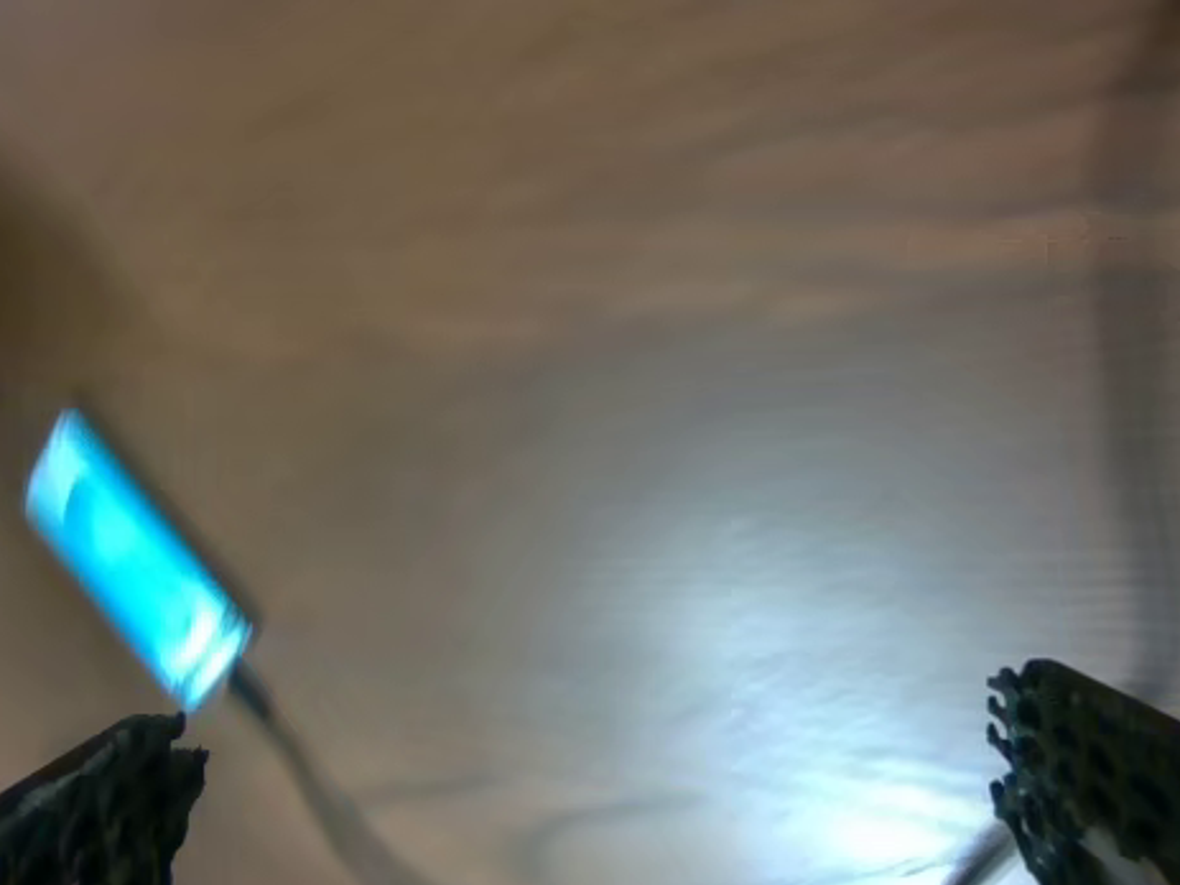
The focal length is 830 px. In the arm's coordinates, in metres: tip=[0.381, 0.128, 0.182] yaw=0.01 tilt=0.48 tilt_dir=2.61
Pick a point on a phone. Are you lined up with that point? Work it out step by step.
Phone: pixel (118, 544)
Spot straight below the gripper: (805, 460)
Error right in the picture ≈ -0.321 m
Error up in the picture ≈ -0.068 m
Picture right, in the arm's axes = (cos(yaw), sin(yaw)) = (cos(0.01), sin(0.01)) = (1.000, 0.010)
Picture up, in the arm's axes = (-sin(yaw), cos(yaw)) = (-0.010, 1.000)
Move = error right × picture right + error up × picture up = -0.321 × (1.000, 0.010) + (-0.068) × (-0.010, 1.000) = (-0.320, -0.071) m
Goal = tip + move = (0.381, 0.128) + (-0.320, -0.071) = (0.061, 0.057) m
Distance to move = √((-0.320)² + (-0.071)²) = 0.328 m
Lined up (within 0.02 m)? 0.328 ≥ 0.02, so no
